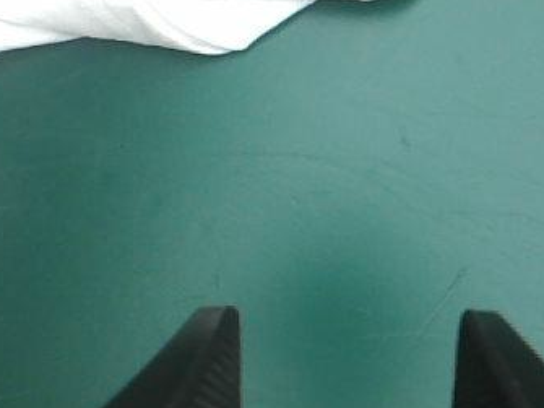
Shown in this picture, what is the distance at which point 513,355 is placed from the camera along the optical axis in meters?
0.102

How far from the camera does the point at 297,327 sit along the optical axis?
296 millimetres

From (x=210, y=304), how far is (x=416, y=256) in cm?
7.8

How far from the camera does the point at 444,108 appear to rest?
297mm

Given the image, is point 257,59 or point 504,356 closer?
point 504,356

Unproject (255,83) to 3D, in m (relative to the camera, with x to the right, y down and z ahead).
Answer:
(-0.006, -0.045, 0.302)

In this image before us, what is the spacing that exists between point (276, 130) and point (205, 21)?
49 millimetres

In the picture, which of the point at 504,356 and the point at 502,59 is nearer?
the point at 504,356

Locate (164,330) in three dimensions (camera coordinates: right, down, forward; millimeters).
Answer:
(-38, 46, 299)

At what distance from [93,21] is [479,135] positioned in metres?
0.150

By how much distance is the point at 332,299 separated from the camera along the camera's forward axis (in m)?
0.296

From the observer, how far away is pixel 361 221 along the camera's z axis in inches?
11.67

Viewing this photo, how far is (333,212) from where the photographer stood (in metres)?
0.297

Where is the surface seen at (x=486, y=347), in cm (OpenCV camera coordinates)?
(2.8, 1.9, 10.4)

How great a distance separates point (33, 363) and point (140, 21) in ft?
0.426

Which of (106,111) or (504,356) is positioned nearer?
(504,356)

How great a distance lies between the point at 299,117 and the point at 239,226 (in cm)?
4.6

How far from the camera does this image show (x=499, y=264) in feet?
0.957

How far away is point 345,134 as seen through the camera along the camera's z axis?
0.980ft

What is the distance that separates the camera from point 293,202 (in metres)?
0.299

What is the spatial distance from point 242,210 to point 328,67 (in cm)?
6.3
